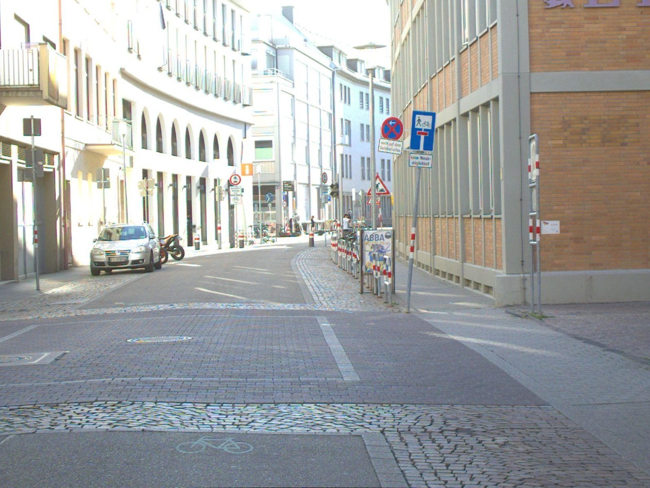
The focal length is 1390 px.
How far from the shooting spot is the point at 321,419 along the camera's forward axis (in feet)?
35.0

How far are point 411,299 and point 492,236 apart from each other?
1.90 metres

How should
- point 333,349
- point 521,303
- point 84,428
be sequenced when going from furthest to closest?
point 521,303, point 333,349, point 84,428

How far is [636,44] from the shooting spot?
22618 millimetres

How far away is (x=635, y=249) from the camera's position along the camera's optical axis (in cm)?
2270

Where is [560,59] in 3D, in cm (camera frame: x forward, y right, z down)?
(2257, 380, -296)

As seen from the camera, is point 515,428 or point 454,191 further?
point 454,191

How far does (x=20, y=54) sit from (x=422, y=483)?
24.7m

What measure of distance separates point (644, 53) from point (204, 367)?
457 inches

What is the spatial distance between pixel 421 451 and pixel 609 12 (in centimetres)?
1469

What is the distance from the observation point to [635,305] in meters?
22.4

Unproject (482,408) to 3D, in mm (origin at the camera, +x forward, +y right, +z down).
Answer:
(11290, 1273, 1320)

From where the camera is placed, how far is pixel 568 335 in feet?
58.3

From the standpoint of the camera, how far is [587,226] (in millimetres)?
22675

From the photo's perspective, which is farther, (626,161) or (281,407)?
(626,161)

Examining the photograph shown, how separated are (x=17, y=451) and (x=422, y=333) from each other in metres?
9.96

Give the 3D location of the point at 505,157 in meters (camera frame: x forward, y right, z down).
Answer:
(24.30, 3.14, -1.49)

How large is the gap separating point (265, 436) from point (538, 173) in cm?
1130

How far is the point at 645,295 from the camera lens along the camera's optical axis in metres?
22.5

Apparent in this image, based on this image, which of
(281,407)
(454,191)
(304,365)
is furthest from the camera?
(454,191)

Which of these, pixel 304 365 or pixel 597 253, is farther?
pixel 597 253

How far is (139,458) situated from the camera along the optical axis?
8660 millimetres

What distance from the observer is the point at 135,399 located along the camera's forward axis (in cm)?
1160
